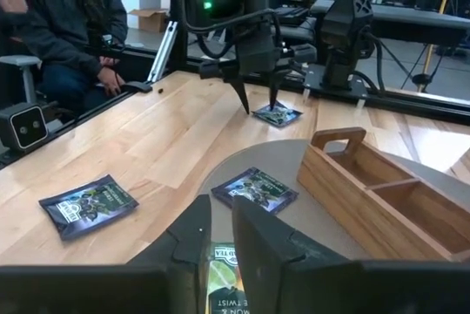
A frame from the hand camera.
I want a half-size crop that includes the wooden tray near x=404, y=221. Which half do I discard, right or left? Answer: Left
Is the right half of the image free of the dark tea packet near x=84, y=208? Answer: Yes
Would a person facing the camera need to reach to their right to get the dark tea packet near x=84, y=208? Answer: Yes
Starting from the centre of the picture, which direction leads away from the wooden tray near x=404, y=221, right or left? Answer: Left
